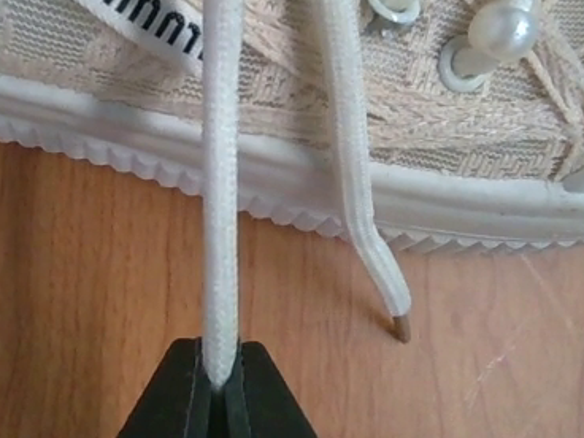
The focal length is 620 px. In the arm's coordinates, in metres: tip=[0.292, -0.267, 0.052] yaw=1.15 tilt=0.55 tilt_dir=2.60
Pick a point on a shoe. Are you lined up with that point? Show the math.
Shoe: at (480, 42)
Spot straight below the gripper: (219, 379)
Error right in the image ≈ 0.038 m
Error up in the image ≈ 0.051 m
Image right, in the arm's axes = (cos(yaw), sin(yaw)) = (cos(1.15), sin(1.15)) = (0.408, 0.913)
Image up, in the arm's axes = (-sin(yaw), cos(yaw)) = (-0.913, 0.408)
Move = error right · image right + error up · image up = 0.038 · (0.408, 0.913) + 0.051 · (-0.913, 0.408) = (-0.031, 0.056) m
Goal = tip + move = (0.292, -0.267) + (-0.031, 0.056) = (0.261, -0.211) m
Length of the move = √((-0.031)² + 0.056²) = 0.064 m
Lined up (within 0.02 m)? 0.064 ≥ 0.02, so no
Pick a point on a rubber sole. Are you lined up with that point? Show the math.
Rubber sole: at (427, 211)
Spot straight below the gripper: (219, 379)
Error right in the image ≈ 0.036 m
Error up in the image ≈ 0.026 m
Image right, in the arm's axes = (cos(yaw), sin(yaw)) = (cos(1.15), sin(1.15)) = (0.408, 0.913)
Image up, in the arm's axes = (-sin(yaw), cos(yaw)) = (-0.913, 0.408)
Move = error right · image right + error up · image up = 0.036 · (0.408, 0.913) + 0.026 · (-0.913, 0.408) = (-0.009, 0.043) m
Goal = tip + move = (0.292, -0.267) + (-0.009, 0.043) = (0.283, -0.224) m
Length of the move = √((-0.009)² + 0.043²) = 0.044 m
Lined up (within 0.02 m)? 0.044 ≥ 0.02, so no
